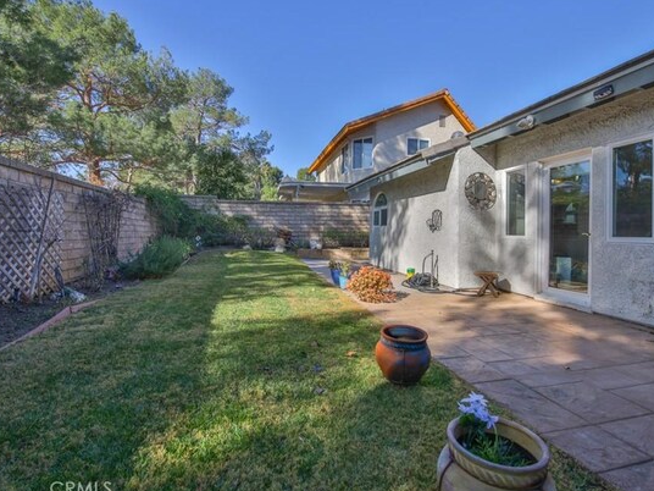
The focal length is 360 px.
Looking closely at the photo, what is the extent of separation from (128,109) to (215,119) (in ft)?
32.2

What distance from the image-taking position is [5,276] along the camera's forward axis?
16.6ft

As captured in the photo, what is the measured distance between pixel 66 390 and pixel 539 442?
3219mm

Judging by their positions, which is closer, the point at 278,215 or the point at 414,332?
the point at 414,332

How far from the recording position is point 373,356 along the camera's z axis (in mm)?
3702

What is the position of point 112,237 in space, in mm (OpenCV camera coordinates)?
(-5216, -199, 8989)

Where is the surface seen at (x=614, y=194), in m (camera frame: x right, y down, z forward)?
(4.09, -0.72, 4.99)

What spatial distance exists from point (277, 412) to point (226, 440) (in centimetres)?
44

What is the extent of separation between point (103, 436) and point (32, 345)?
2.22 m

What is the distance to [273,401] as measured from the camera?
2.75 meters

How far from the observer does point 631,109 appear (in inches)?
186

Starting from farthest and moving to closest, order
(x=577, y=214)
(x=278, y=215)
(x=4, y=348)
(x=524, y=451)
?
(x=278, y=215), (x=577, y=214), (x=4, y=348), (x=524, y=451)

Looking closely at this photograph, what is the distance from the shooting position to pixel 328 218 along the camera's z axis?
57.8ft

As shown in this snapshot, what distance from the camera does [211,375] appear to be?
317cm

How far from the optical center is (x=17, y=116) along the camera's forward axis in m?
13.2

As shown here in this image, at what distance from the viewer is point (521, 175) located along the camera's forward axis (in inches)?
269

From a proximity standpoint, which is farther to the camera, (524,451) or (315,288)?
(315,288)

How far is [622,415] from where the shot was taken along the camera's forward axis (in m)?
2.48

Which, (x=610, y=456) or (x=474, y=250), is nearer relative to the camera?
(x=610, y=456)

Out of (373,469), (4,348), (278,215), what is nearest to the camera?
(373,469)

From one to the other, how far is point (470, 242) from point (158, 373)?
20.1 ft

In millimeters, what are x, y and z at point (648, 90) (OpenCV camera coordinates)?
(4122, -1977, 4463)

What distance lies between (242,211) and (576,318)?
1451cm
